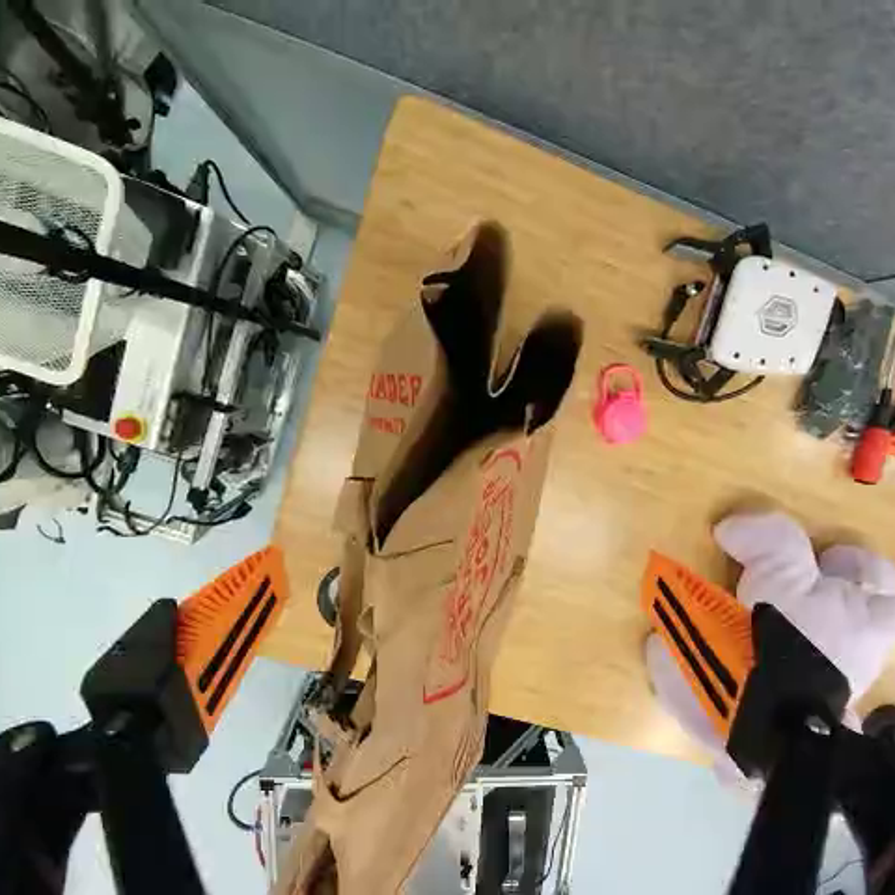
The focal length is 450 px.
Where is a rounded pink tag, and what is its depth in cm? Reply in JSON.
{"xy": [621, 420], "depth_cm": 46.1}
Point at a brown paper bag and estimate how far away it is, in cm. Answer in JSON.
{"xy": [409, 606], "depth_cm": 19.2}
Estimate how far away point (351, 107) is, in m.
0.537
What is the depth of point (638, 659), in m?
0.556
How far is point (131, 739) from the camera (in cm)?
10.0
